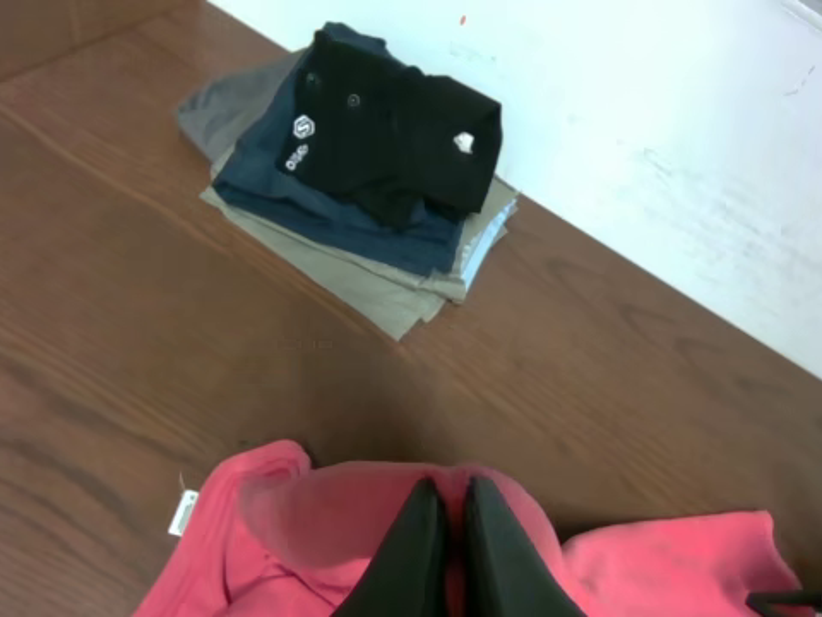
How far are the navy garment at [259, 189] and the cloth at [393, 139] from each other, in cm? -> 14.5 cm
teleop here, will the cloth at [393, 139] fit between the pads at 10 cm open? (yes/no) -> no
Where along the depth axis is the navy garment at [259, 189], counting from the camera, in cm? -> 54.5 cm
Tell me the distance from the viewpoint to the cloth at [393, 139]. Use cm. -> 58.1 cm
